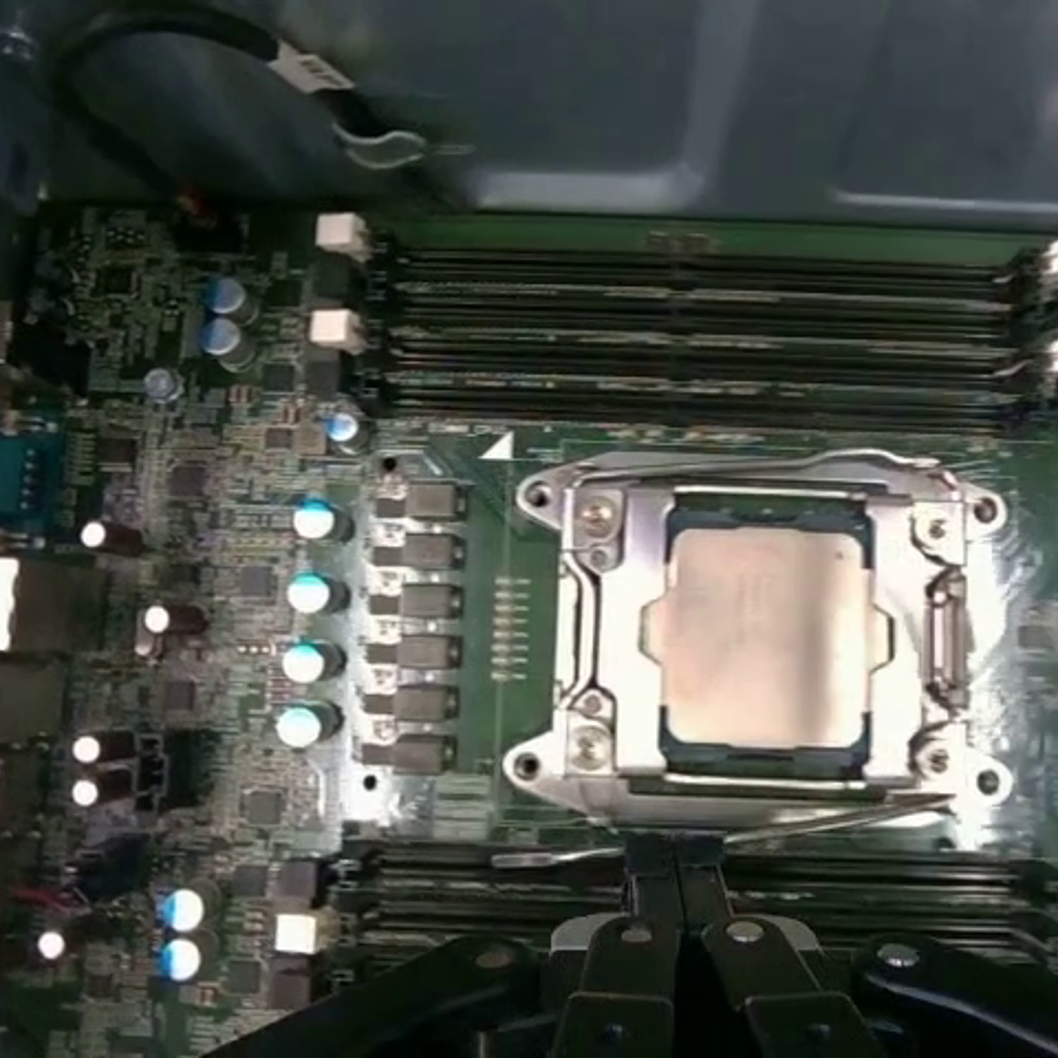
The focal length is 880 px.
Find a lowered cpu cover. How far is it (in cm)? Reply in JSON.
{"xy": [602, 638], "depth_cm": 17.6}
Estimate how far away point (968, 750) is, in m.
0.177
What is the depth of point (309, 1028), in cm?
8.9
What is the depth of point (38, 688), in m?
0.170
